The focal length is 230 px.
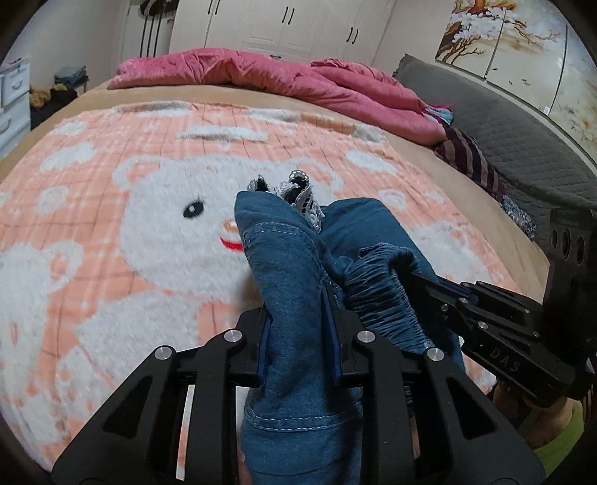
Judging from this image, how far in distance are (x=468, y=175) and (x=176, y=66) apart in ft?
4.599

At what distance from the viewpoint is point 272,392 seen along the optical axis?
0.079m

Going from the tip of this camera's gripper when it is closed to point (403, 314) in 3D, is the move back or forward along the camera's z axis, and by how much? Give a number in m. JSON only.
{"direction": "back", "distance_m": 0.019}

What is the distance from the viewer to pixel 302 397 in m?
0.081

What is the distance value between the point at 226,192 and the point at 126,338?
0.706ft

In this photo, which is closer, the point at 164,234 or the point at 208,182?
the point at 164,234

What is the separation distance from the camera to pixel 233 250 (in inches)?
9.04

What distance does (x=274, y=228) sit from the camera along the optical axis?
10.9cm

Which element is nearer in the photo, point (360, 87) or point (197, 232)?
point (197, 232)

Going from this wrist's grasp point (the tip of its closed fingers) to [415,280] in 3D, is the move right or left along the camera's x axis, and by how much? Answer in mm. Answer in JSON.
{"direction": "right", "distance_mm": 79}

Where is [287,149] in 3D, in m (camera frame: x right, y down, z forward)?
(-0.019, -0.171, 0.420)

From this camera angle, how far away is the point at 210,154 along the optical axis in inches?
13.49

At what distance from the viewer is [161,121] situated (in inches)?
15.52

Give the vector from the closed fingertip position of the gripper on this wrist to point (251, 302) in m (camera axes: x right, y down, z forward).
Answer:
(-0.040, 0.022, 0.061)

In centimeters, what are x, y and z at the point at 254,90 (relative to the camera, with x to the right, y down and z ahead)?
(-18.2, -61.9, 81.2)

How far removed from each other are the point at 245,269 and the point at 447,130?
1396 millimetres

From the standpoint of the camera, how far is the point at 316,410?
7.6 centimetres

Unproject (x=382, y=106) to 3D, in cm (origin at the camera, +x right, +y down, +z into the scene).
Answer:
(38.4, -59.6, 87.2)

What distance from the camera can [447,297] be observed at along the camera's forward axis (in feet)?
0.405

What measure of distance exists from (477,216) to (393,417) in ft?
2.302

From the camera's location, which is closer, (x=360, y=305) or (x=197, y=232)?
(x=360, y=305)

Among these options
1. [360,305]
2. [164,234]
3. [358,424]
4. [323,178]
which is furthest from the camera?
[323,178]

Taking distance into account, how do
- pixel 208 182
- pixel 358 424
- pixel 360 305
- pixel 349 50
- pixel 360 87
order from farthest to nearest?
pixel 349 50, pixel 360 87, pixel 208 182, pixel 360 305, pixel 358 424

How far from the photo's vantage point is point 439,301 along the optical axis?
12.1 cm

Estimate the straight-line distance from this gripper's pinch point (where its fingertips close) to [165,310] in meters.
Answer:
0.115

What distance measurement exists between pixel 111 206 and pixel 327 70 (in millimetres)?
1258

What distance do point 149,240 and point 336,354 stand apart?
217 mm
